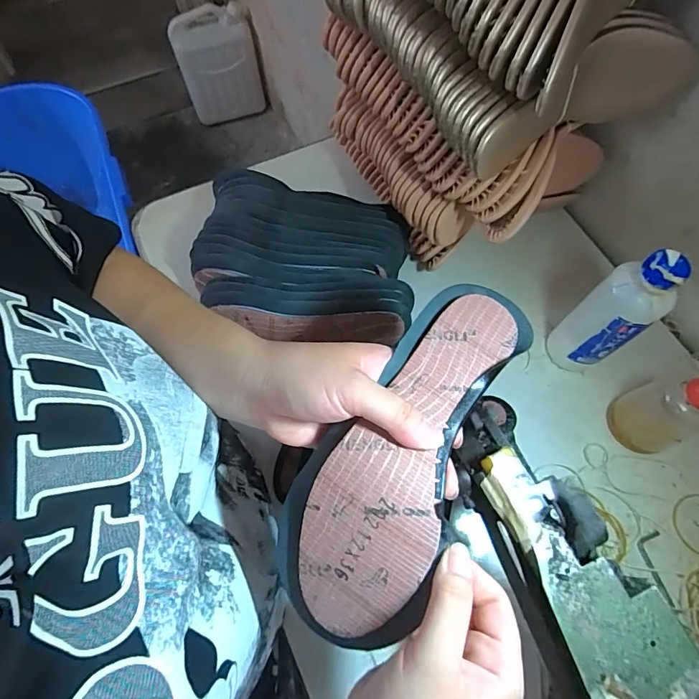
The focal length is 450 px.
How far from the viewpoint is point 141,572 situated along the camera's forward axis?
0.21 metres

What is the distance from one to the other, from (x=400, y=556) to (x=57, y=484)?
17.2 cm

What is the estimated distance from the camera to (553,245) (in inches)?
22.63

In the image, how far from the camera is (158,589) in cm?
21.0

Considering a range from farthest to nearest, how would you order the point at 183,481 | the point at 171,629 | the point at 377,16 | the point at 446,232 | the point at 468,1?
the point at 446,232 → the point at 377,16 → the point at 468,1 → the point at 183,481 → the point at 171,629

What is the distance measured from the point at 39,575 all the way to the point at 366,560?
155 millimetres

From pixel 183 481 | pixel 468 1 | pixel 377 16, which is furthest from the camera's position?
pixel 377 16

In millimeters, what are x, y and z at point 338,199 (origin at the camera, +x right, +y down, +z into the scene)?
(-13, -172, 516)

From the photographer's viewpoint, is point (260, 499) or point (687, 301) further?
point (687, 301)

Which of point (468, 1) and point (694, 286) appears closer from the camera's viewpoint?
point (468, 1)

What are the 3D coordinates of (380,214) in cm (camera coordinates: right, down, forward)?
(3.5, -15.5, 51.6)

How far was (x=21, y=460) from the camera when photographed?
0.18 metres

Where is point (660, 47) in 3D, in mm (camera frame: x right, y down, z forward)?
(253, -246, 365)

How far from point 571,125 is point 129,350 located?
1.392 feet

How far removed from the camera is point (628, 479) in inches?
17.87

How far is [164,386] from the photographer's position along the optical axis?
26.7 cm

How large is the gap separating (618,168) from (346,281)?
32.0 centimetres

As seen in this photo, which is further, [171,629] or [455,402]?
[455,402]

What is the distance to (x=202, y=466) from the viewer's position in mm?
287

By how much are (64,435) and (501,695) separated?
0.23 metres

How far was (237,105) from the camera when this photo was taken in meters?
1.65

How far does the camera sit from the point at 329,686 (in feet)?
1.34

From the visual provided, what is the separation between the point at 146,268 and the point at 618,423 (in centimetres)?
47.8
